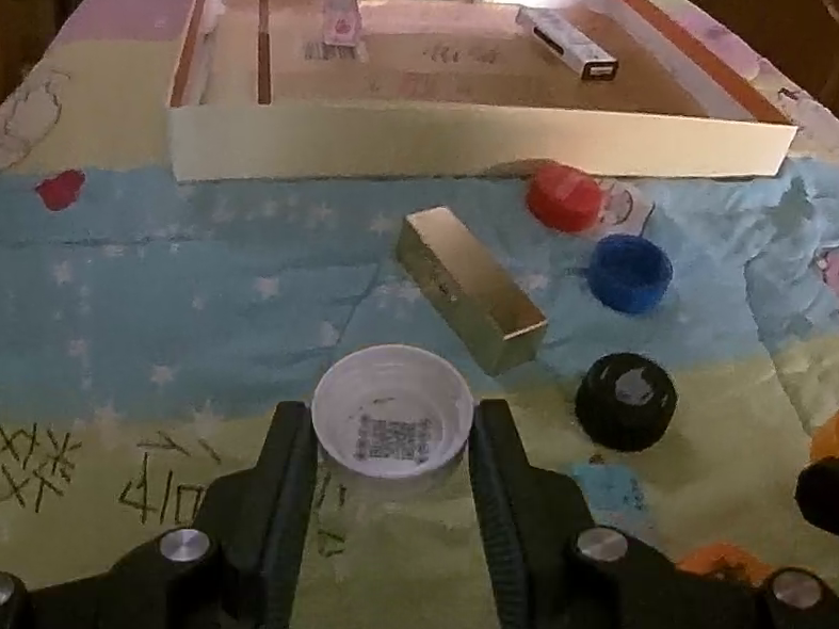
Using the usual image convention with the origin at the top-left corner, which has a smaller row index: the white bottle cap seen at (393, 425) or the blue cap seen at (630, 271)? The blue cap.
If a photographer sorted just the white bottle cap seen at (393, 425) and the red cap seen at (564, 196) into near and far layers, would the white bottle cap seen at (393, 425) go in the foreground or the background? The foreground.
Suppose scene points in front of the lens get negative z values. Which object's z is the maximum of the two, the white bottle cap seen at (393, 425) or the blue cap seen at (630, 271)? The white bottle cap.
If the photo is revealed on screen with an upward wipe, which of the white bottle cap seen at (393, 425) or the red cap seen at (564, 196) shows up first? The white bottle cap.
